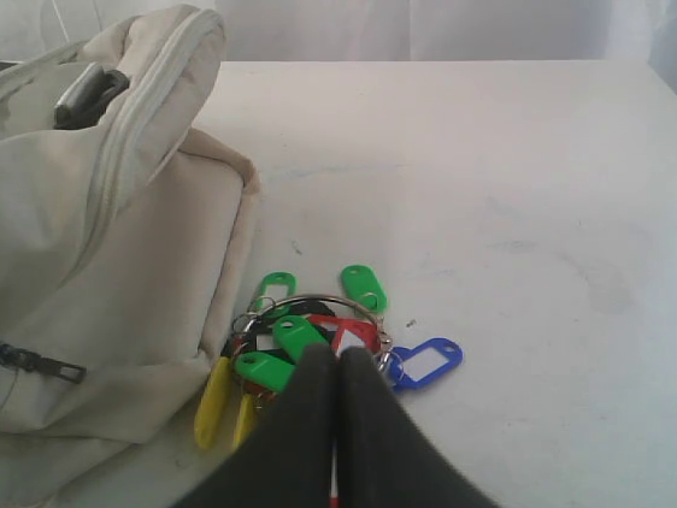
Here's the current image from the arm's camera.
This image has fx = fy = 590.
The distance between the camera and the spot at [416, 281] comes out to 39cm.
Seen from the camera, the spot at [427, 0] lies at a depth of 71cm.
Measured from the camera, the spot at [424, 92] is 62cm away.
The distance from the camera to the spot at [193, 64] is 30cm.
